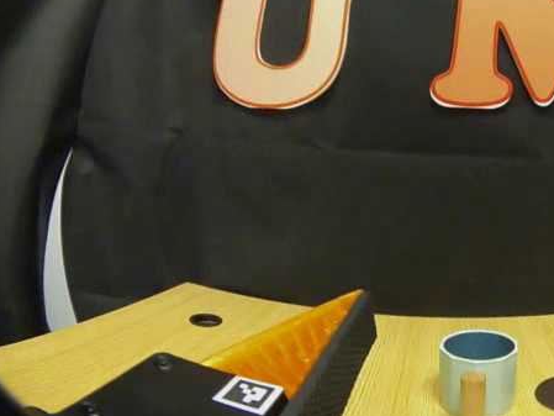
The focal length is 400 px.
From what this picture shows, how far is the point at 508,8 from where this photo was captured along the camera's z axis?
1.453 feet

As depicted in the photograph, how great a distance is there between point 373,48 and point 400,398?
0.562 m

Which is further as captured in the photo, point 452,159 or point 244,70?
point 244,70

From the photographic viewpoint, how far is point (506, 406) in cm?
32.4

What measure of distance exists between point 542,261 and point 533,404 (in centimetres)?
30.4

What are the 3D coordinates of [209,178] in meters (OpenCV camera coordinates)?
(-0.132, -0.056, 0.755)

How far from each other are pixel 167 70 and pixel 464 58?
57.4 centimetres

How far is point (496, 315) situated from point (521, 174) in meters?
0.281

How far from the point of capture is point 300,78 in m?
0.622

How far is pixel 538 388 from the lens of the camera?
13.87 inches

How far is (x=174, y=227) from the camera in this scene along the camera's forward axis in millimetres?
825

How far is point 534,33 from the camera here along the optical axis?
435 mm

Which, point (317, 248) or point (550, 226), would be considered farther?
point (317, 248)

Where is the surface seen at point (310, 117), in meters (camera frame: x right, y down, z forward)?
(0.052, -0.165, 0.634)

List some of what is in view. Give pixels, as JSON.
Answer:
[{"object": "cup", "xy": [481, 361]}]

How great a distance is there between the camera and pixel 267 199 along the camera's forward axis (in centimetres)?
70.8

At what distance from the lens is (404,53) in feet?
1.770

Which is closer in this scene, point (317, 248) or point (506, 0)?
point (506, 0)
